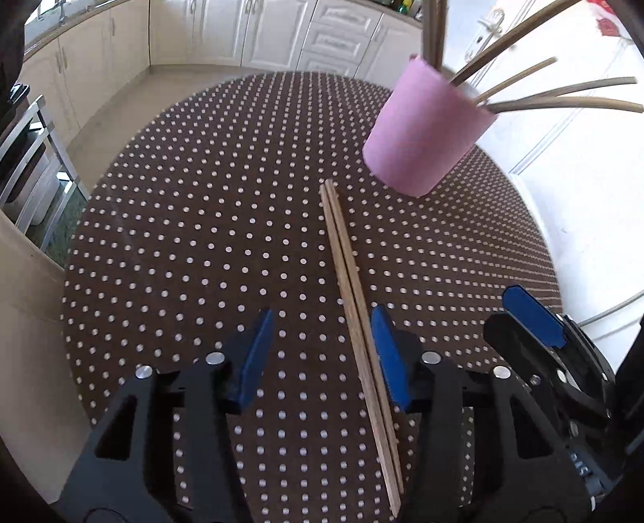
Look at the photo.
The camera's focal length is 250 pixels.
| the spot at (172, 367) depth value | 10.4 cm. |
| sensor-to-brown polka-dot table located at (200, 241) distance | 14.0 cm. |
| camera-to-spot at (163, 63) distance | 110.2 cm. |
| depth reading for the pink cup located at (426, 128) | 15.7 cm. |
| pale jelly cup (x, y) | Not found. |
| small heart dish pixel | Can't see any small heart dish. |
